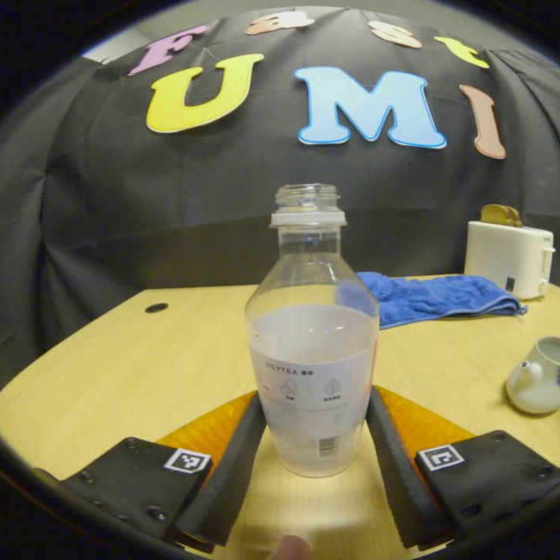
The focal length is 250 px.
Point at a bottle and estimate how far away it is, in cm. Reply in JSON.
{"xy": [313, 316], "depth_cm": 9.3}
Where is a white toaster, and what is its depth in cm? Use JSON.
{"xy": [510, 251], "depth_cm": 39.8}
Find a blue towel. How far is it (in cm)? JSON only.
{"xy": [417, 300], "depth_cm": 41.3}
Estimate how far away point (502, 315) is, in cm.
35.1
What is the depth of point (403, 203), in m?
0.538
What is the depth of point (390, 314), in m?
0.398
